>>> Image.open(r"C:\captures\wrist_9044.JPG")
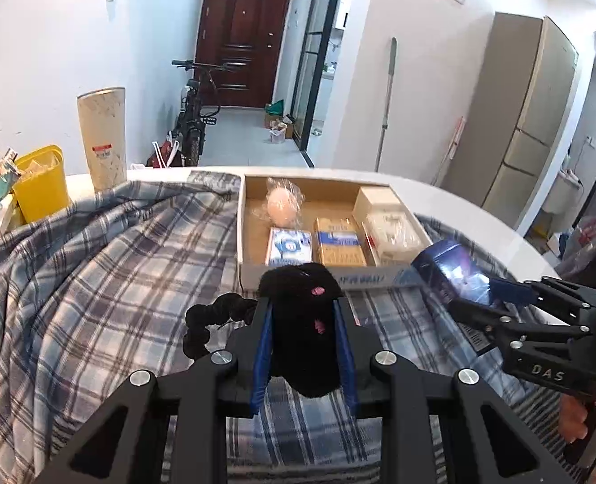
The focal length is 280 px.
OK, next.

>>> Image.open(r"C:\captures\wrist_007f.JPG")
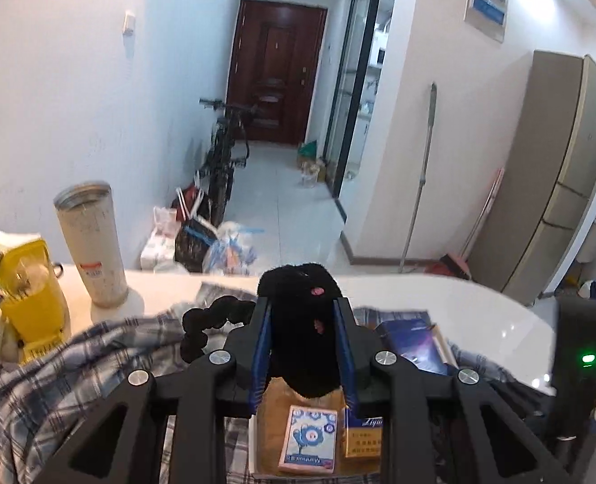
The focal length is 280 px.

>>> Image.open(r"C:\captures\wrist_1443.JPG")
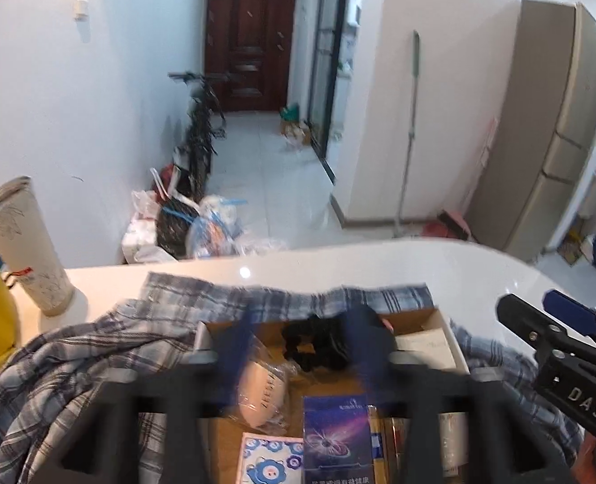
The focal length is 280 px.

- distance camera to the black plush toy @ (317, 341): 22.0 cm
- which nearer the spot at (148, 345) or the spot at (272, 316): The spot at (148, 345)
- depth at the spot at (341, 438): 16.0 cm
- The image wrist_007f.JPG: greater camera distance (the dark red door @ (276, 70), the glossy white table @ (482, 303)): The dark red door
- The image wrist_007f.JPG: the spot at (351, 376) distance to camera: 7.3 cm
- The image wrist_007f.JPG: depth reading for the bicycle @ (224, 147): 215.0 cm
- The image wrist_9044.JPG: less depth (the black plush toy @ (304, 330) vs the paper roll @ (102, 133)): The black plush toy
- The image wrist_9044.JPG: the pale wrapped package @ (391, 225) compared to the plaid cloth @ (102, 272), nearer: The plaid cloth
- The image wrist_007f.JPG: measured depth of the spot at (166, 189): 165.9 cm
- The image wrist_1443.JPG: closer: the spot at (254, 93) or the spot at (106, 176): The spot at (106, 176)
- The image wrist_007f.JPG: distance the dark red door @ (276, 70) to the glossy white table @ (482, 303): 383.8 cm
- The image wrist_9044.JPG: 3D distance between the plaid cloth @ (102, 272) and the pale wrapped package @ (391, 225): 34.4 cm
